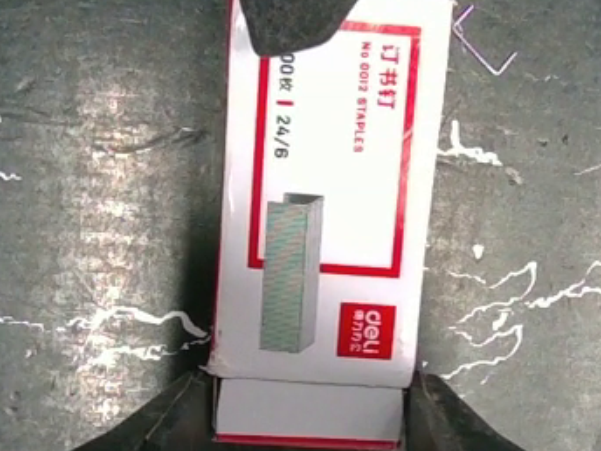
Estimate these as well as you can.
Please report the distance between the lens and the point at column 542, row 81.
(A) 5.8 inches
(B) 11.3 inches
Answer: (A) 5.8 inches
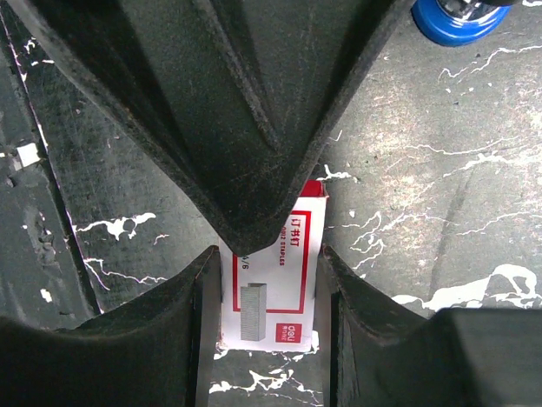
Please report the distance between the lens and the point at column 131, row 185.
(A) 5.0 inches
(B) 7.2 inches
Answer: (B) 7.2 inches
